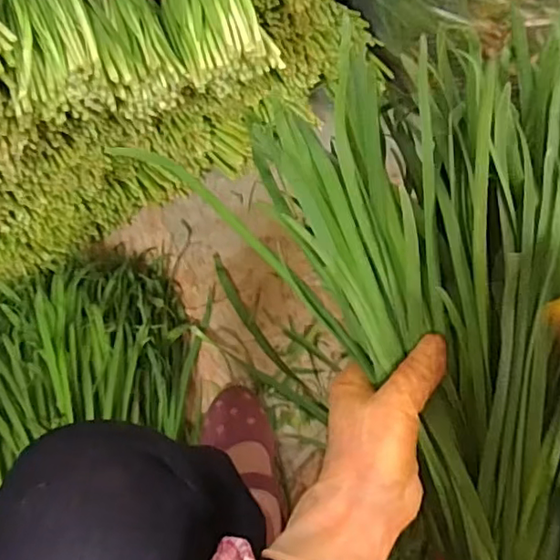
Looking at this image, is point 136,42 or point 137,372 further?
point 137,372

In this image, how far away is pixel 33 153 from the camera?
668mm

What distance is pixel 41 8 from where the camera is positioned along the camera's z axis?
0.503m

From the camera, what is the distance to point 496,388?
1.179 feet

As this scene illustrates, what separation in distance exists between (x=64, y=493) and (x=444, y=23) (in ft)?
2.287

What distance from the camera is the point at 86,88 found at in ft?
1.710

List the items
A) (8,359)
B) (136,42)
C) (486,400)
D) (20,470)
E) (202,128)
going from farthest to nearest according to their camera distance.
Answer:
(202,128), (8,359), (136,42), (486,400), (20,470)

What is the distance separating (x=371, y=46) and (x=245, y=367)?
50.8cm

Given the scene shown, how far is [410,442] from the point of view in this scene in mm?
348

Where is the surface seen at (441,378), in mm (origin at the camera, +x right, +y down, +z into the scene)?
(102, 62, 371)

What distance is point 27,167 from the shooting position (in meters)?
0.677

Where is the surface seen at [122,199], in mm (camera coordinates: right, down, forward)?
(-232, -120, 824)

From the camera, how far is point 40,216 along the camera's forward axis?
2.436 feet

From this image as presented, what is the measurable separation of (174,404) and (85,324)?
0.502 ft

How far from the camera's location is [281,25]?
0.766 meters

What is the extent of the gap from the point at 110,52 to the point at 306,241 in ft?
1.043

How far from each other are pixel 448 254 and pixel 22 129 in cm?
45.2

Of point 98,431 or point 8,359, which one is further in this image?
point 8,359

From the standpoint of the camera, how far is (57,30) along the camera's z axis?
19.63 inches

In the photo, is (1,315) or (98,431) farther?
(1,315)

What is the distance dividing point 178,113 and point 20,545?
23.16 inches

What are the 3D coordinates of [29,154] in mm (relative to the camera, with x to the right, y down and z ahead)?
(-302, -151, 666)

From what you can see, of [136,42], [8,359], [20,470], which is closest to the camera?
[20,470]
